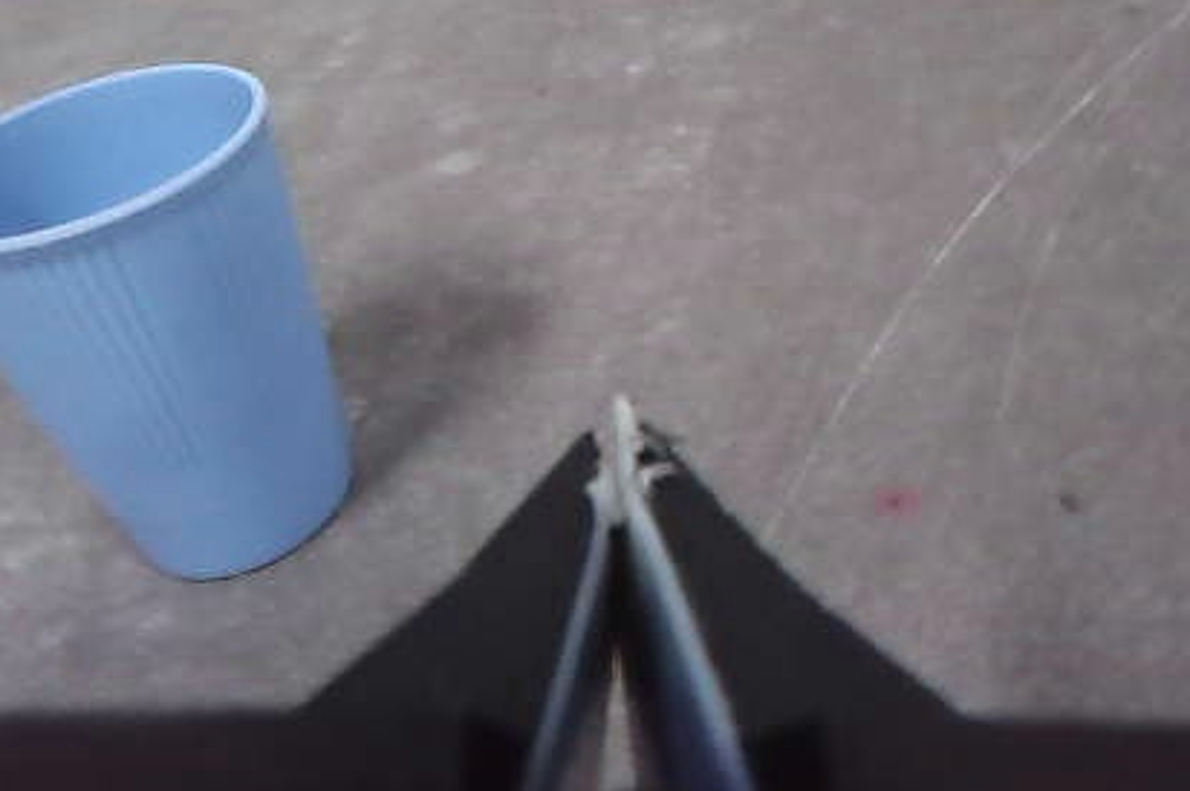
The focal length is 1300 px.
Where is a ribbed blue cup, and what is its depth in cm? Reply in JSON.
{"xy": [108, 232], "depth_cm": 25.8}
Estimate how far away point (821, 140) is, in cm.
44.5
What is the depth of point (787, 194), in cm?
42.1
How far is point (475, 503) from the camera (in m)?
0.328
